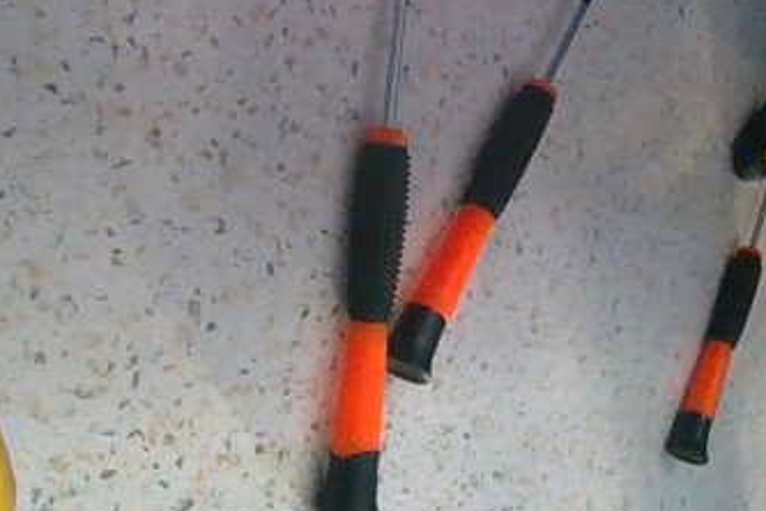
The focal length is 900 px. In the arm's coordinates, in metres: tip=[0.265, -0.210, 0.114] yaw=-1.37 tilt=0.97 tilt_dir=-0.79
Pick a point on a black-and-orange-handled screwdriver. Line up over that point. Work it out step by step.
Black-and-orange-handled screwdriver: at (698, 413)
Spot straight below the gripper: (12, 324)
Offset right in the image ≈ 0.255 m
Offset up in the image ≈ -0.073 m
Image right, in the arm's axes = (cos(yaw), sin(yaw)) = (cos(-1.37), sin(-1.37)) = (0.199, -0.980)
Image up, in the arm's axes = (-sin(yaw), cos(yaw)) = (0.980, 0.199)
Move = offset right * image right + offset up * image up = 0.255 * (0.199, -0.980) + (-0.073) * (0.980, 0.199) = (-0.021, -0.264) m
Target = tip + move = (0.265, -0.210) + (-0.021, -0.264) = (0.244, -0.474) m
Length of the move = sqrt((-0.021)^2 + (-0.264)^2) = 0.265 m
Lined up to begin with (within 0.02 m)? 0.265 >= 0.02, so no
